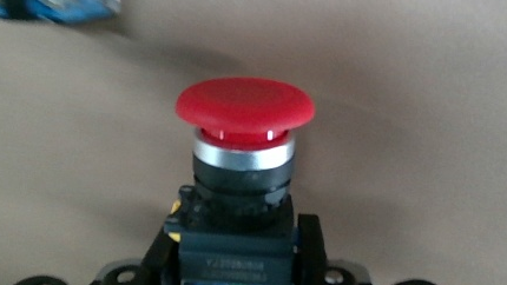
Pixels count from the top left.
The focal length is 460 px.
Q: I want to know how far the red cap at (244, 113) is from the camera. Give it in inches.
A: It's 4.7 in away.
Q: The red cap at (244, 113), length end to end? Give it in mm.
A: 37 mm end to end.
